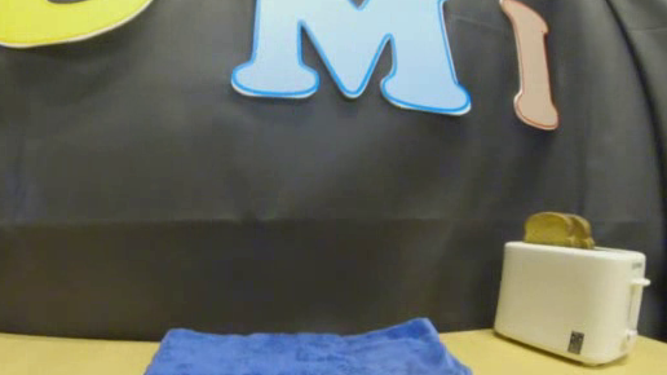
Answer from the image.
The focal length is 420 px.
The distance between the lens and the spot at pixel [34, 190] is 446 millimeters.
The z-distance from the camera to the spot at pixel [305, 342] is 479 millimeters.
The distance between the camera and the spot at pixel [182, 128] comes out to 522 millimeters.
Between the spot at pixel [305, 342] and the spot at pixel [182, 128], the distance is 355 millimeters.
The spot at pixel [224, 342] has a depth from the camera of 453 millimeters.
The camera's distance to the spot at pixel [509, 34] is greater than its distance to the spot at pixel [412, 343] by 264 millimeters.
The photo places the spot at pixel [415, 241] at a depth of 608 millimeters.
